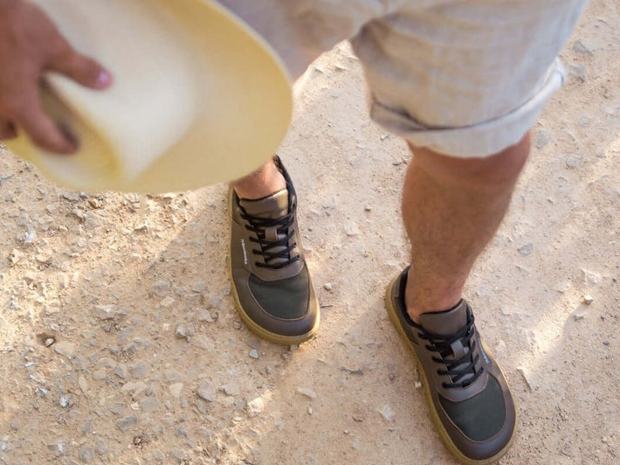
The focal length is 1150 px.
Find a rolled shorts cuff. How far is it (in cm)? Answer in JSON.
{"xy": [477, 132], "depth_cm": 112.5}
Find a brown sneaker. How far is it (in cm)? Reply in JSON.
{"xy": [457, 379], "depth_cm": 153.4}
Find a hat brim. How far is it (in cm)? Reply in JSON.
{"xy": [199, 23], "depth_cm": 98.9}
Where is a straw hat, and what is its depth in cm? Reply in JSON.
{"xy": [148, 52], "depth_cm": 100.2}
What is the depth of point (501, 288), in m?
1.679
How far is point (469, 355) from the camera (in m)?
1.538
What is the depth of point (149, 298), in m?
1.645
